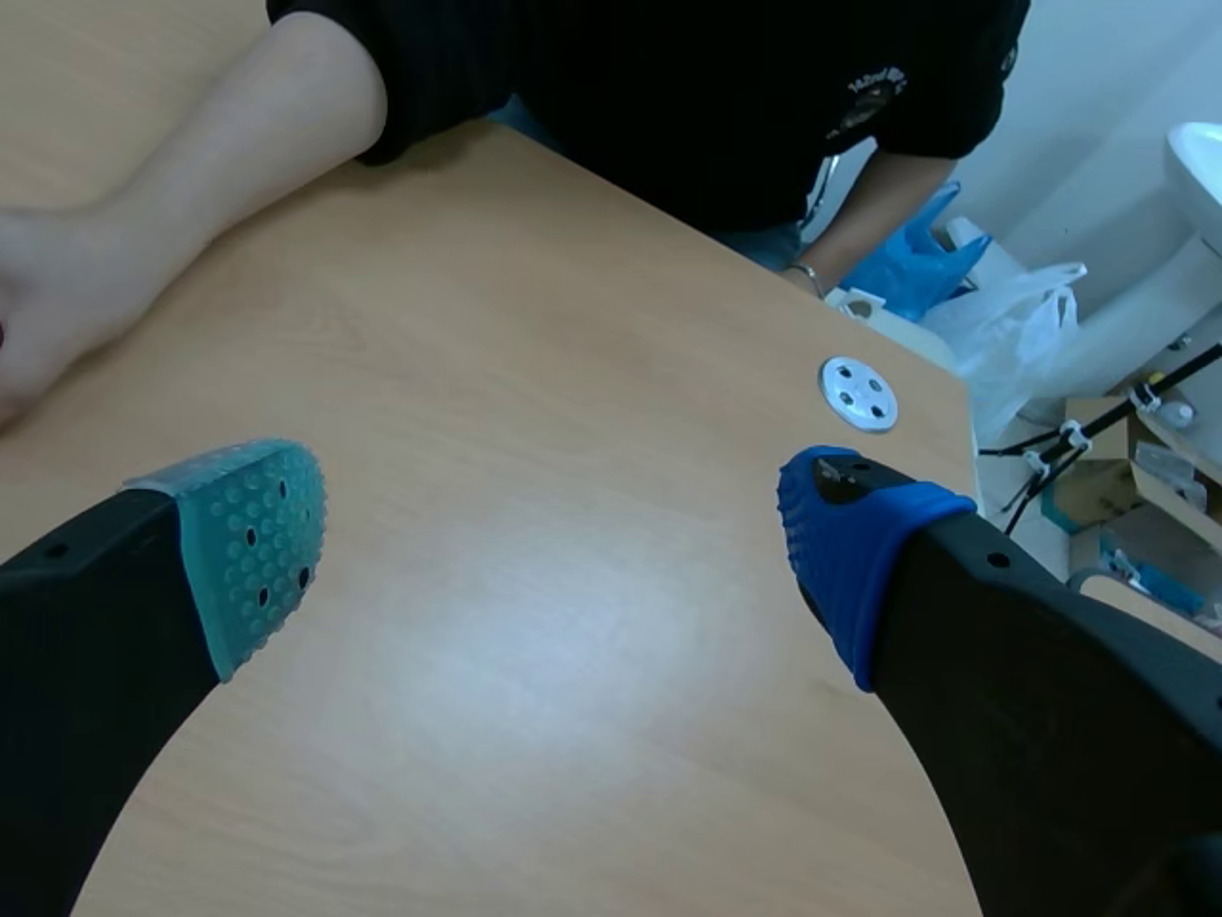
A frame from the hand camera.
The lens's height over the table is 0.359 metres.
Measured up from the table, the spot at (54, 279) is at 0.049 metres.
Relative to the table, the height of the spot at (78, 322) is 0.036 metres.
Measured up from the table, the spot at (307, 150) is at 0.049 metres.
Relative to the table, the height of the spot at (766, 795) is 0.000 metres.
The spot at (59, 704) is 0.263 metres above the table.
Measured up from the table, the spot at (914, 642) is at 0.289 metres.
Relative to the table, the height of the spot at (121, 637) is 0.259 metres.
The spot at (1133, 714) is 0.317 metres above the table.
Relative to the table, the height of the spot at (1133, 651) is 0.318 metres.
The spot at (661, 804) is 0.000 metres above the table.
